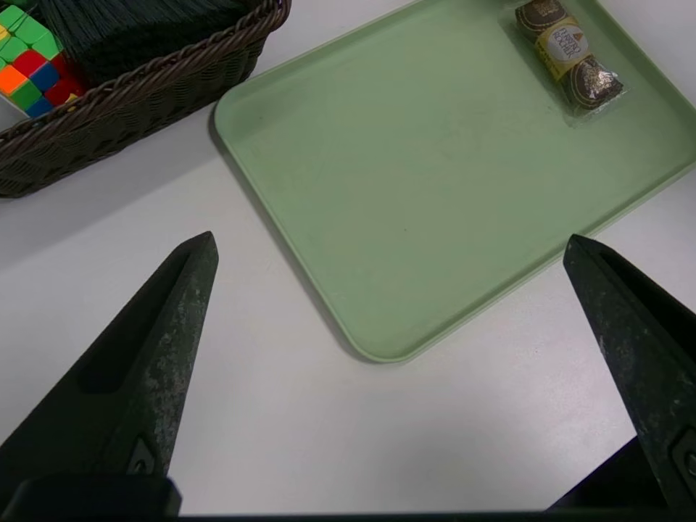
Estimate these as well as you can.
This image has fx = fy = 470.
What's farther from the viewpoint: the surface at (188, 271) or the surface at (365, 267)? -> surface at (365, 267)
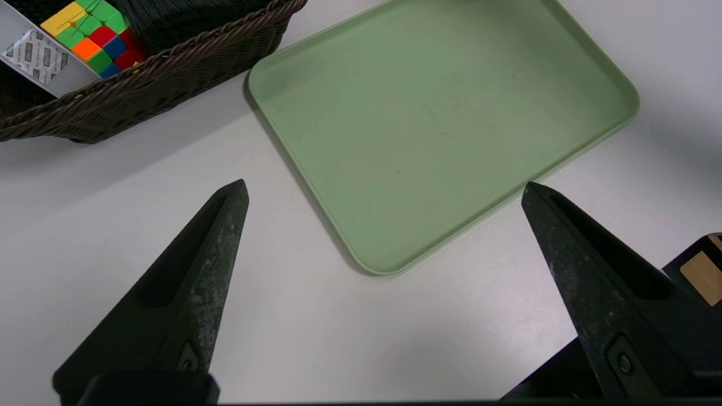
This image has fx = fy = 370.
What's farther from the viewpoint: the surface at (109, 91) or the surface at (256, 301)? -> surface at (256, 301)
